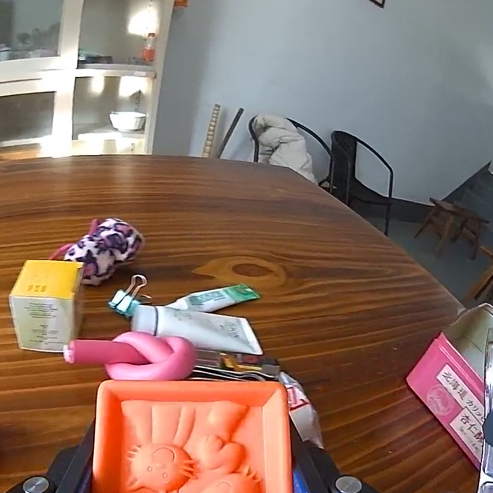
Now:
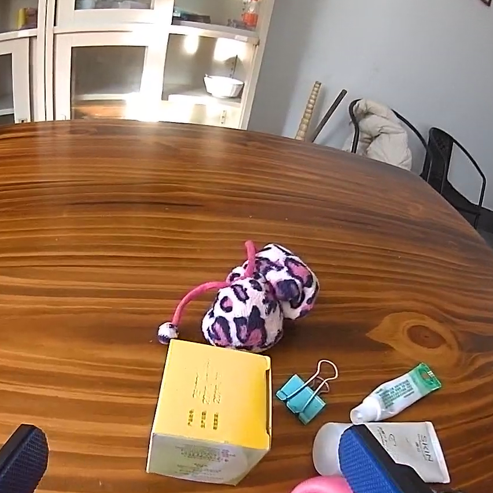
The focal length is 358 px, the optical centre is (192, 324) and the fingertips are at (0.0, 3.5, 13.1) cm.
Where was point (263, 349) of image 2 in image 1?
[100, 278]
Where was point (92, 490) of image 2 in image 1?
out of view
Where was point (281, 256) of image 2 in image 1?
[112, 223]
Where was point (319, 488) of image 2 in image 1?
[123, 338]
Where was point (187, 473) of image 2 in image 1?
[41, 339]
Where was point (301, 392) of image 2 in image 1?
[124, 299]
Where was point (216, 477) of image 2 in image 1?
[59, 340]
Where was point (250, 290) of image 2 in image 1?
[86, 242]
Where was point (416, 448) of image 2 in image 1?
[220, 328]
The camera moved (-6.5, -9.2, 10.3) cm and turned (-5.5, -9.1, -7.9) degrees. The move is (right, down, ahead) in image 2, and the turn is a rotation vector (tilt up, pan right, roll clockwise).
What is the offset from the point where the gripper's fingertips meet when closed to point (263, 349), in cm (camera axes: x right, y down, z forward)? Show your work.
Match in image 1: (100, 278)
Lens distortion: small
Without the rotation = (100, 278) rotated by (5.5, 9.1, 7.9) degrees = (167, 236)
Parallax in y = 236 - 349 = -113 px
Pixels from centre = 236 - 324 = -88 px
Depth = (focal length * move down - pixels from centre * move ahead) / parallax = (358 * (-9.2) - (-88) * 10.3) / (-113) = (-3293.6 - (-906.4)) / (-113) = -2387.2 / (-113) = 21.1 cm
Right of the camera = (x - centre x) * depth / focal length = (263 - 192) * 21.1 / 358 = 4.2 cm
Down from the camera = (y - centre y) * depth / focal length = (349 - 324) * 21.1 / 358 = 1.5 cm
From the fingertips = (right, down, depth) - fingertips = (4.2, 1.5, 21.1) - (0.0, 3.5, 13.1) = (4.2, -2.0, 8.0) cm
Between the fingers? no
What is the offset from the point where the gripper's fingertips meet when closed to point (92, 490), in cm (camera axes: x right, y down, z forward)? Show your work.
Match in image 1: out of view, so can't triangulate
Depth by eye: about 15.2 cm
Right of the camera: about -4.7 cm
Down from the camera: about 7.9 cm
From the fingertips = (right, down, depth) - fingertips = (-4.7, 7.9, 15.2) - (0.0, 3.5, 13.1) = (-4.7, 4.4, 2.1) cm
Between the fingers? no
